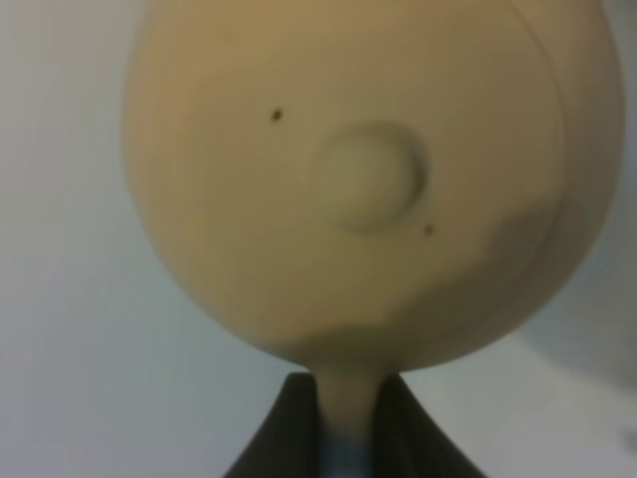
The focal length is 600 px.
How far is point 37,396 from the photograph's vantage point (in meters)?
0.24

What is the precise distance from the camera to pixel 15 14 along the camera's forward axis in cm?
19.9

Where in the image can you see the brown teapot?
(348, 178)

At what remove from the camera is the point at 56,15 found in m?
0.20

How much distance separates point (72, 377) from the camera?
234 mm

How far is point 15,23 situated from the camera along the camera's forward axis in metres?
0.20

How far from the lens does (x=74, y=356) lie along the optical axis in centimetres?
23.1

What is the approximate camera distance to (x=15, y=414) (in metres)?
0.24
